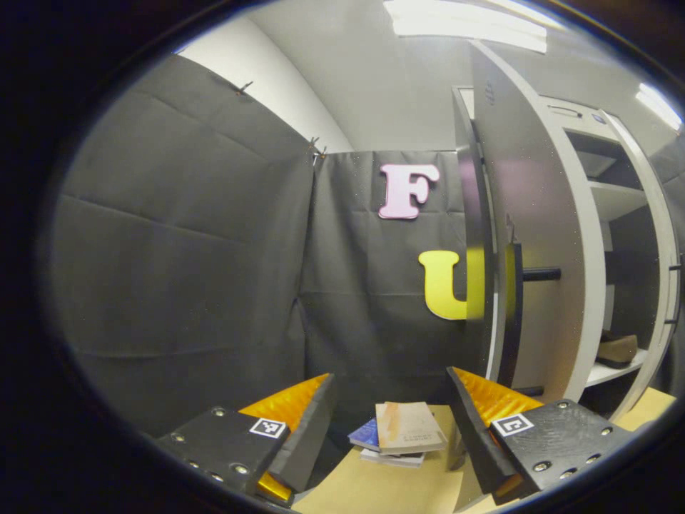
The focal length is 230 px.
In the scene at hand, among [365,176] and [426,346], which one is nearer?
[426,346]

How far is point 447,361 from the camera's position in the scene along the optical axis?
75.5 cm

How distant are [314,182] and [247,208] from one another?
1.588ft

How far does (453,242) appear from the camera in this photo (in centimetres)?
86.8

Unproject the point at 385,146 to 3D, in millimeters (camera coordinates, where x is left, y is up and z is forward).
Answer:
(-535, 1745, 2792)

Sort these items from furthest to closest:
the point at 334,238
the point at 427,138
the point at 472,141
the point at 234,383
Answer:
the point at 427,138 → the point at 334,238 → the point at 234,383 → the point at 472,141

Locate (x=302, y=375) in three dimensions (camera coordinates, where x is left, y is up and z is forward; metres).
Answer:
(0.200, -0.589, 0.884)

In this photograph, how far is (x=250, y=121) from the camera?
753 millimetres

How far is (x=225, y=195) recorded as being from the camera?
0.687 metres

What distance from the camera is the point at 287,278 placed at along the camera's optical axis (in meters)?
0.946

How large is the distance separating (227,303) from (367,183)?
2.811ft

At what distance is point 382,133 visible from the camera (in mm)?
2517

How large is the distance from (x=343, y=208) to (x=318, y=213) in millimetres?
127

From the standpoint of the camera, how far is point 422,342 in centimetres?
80.8

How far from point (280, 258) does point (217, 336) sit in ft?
1.456

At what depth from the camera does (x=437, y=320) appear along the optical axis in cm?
81.0

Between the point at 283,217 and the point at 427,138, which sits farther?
the point at 427,138
